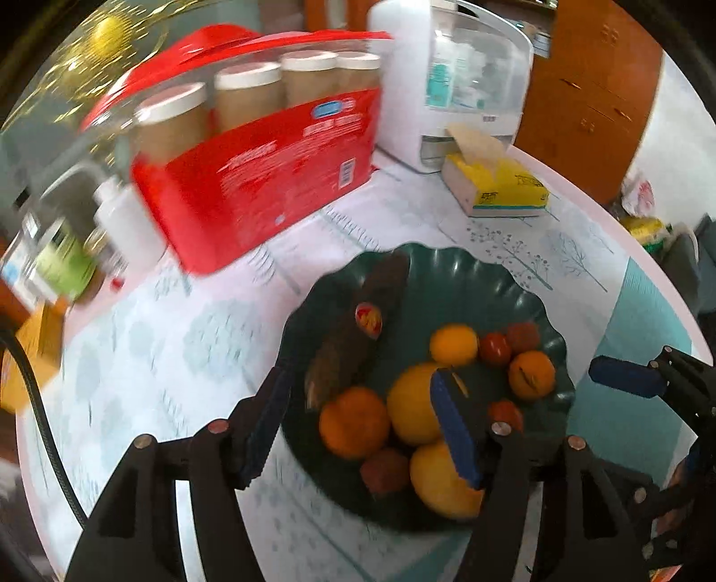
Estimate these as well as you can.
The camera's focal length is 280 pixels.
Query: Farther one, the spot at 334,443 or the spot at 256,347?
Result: the spot at 256,347
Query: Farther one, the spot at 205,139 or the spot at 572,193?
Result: the spot at 572,193
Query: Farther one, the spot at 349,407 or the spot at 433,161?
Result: the spot at 433,161
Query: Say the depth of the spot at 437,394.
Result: ~0.104 m
